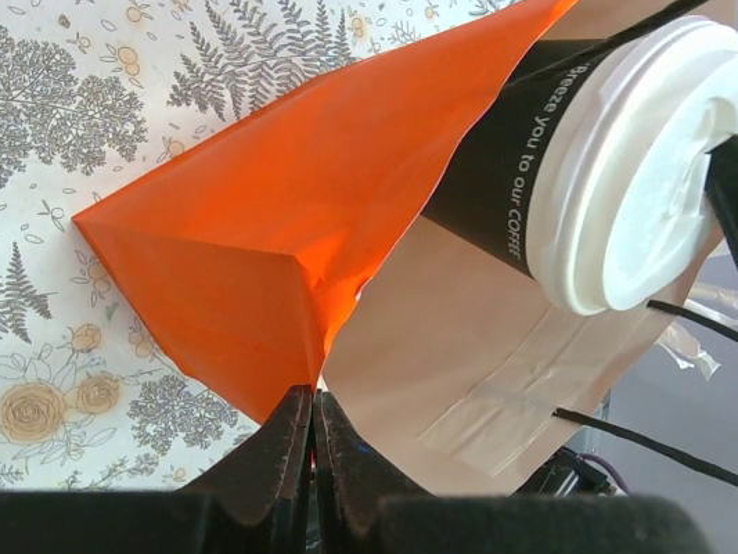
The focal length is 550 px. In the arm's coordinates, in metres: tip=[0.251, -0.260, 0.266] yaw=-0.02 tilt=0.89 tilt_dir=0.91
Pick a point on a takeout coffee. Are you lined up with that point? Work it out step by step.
Takeout coffee: pixel (575, 179)
Spot straight below the gripper: (84, 299)
Error right in the picture ≈ 0.082 m
Error up in the picture ≈ 0.062 m
Picture right, in the arm's axes = (cos(yaw), sin(yaw)) = (cos(-0.02), sin(-0.02)) = (1.000, -0.020)
Picture up, in the arm's axes = (-sin(yaw), cos(yaw)) = (0.020, 1.000)
Move = error right × picture right + error up × picture up = 0.082 × (1.000, -0.020) + 0.062 × (0.020, 1.000) = (0.083, 0.060) m
Target = tip + move = (0.251, -0.260) + (0.083, 0.060) = (0.334, -0.200) m
Distance to move = √(0.083² + 0.060²) = 0.102 m
Lined up (within 0.02 m)? 0.102 ≥ 0.02, so no
